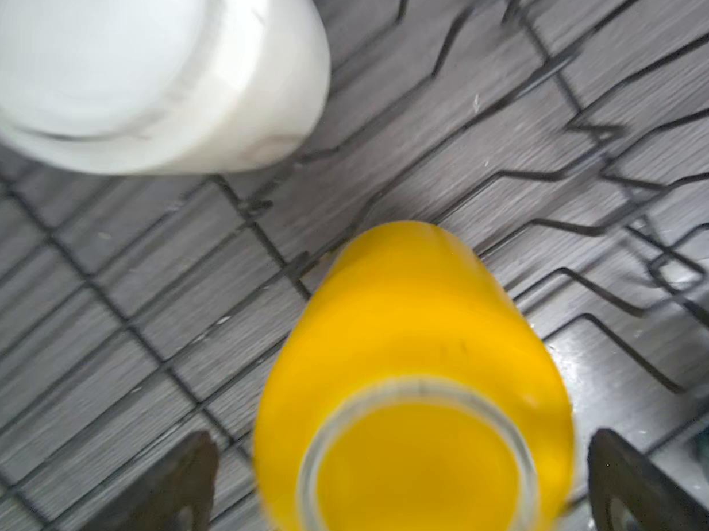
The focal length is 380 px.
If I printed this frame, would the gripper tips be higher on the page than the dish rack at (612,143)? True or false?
false

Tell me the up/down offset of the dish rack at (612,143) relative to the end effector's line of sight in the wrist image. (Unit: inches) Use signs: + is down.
-1.6

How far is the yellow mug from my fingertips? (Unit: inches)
1.1

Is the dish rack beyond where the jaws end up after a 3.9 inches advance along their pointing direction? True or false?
true

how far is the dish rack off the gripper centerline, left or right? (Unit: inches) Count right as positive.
+4.2

